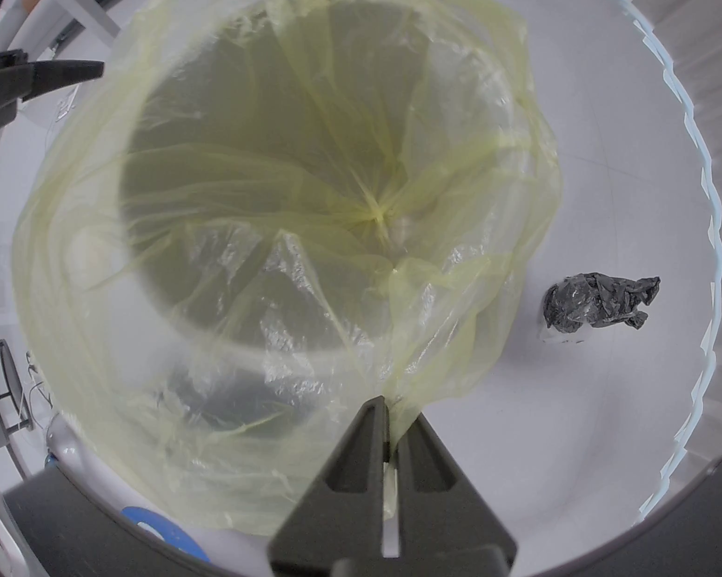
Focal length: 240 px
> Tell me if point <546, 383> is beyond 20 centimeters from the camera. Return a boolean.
True
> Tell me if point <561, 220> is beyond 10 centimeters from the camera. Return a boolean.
True
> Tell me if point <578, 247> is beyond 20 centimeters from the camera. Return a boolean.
True
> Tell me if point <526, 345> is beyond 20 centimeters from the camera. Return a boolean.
True
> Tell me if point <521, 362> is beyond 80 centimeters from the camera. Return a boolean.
False
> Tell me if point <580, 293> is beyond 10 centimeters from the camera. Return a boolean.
True
